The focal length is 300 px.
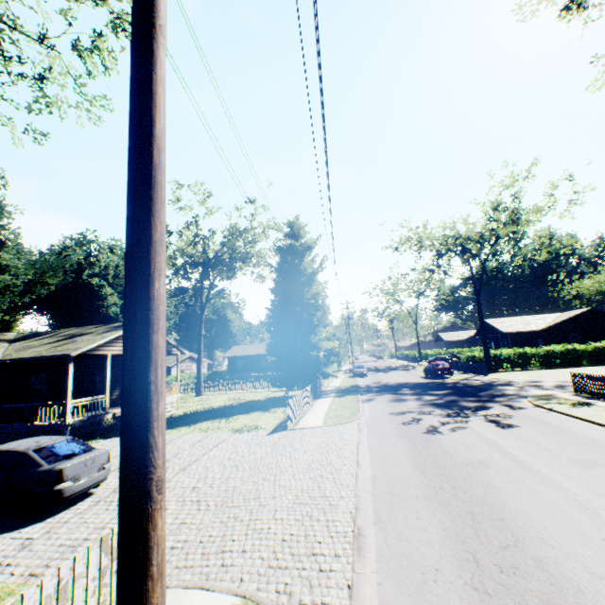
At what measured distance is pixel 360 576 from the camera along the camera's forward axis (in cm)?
468

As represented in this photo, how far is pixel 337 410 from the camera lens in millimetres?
17844

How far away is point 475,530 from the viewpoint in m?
5.58

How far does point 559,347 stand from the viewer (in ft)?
112

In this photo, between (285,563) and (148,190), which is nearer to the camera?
(148,190)

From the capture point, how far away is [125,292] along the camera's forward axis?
1.84 metres

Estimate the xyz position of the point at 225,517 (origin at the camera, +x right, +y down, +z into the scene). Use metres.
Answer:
(-1.73, 4.82, 6.77)

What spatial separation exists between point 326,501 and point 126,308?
717cm

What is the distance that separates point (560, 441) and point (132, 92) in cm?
1386

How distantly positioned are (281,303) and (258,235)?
8.89 m

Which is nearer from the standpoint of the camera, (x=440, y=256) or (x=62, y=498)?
(x=62, y=498)

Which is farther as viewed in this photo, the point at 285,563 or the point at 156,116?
the point at 285,563

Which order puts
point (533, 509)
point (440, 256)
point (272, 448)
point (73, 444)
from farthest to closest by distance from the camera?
point (440, 256) → point (272, 448) → point (73, 444) → point (533, 509)

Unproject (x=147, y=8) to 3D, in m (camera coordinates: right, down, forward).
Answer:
(-1.12, -2.14, 2.20)

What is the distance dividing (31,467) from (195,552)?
542cm

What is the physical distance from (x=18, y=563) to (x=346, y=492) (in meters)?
6.67

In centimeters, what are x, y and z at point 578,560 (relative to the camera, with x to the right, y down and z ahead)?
(425, 397, 466)

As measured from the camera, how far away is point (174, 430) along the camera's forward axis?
16.4 m

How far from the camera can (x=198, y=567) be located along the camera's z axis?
203 inches

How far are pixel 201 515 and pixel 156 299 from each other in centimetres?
723

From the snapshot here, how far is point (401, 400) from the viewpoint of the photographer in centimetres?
2031

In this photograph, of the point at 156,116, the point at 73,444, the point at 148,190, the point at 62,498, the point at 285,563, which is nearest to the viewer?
the point at 148,190

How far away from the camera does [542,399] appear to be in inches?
650
